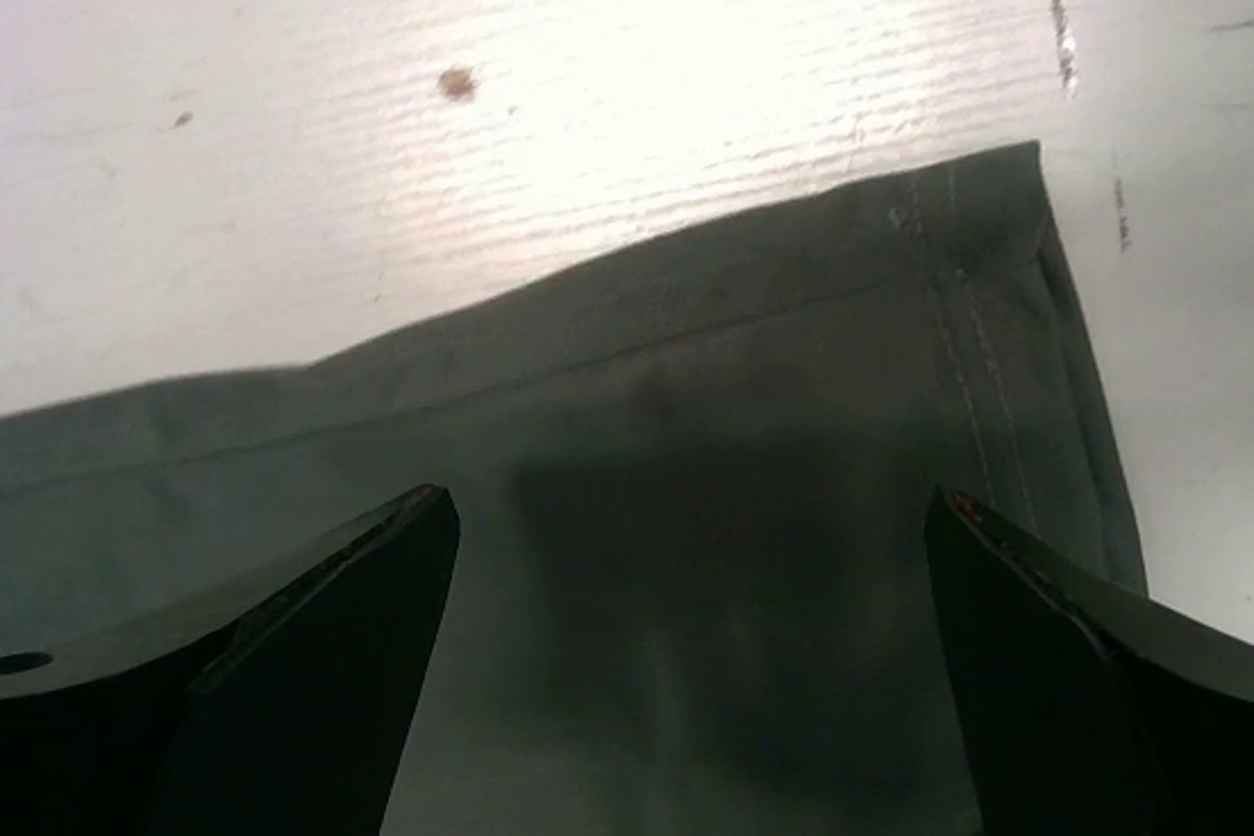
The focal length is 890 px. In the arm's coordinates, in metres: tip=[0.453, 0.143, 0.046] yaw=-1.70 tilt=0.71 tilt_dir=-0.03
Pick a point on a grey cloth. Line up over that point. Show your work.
Grey cloth: at (684, 734)
Going straight down, the gripper lands at: (708, 469)
Error right in the image: about -0.005 m
Error up in the image: about -0.059 m
Image right, in the arm's axes = (cos(yaw), sin(yaw)) = (cos(-1.70), sin(-1.70)) = (-0.129, -0.992)
Image up, in the arm's axes = (-sin(yaw), cos(yaw)) = (0.992, -0.129)
Move = error right * image right + error up * image up = -0.005 * (-0.129, -0.992) + (-0.059) * (0.992, -0.129) = (-0.058, 0.013) m
Target = tip + move = (0.453, 0.143) + (-0.058, 0.013) = (0.395, 0.156) m
Length of the move = sqrt((-0.058)^2 + 0.013^2) = 0.059 m
Lined up before moving (within 0.02 m)? 0.059 >= 0.02, so no
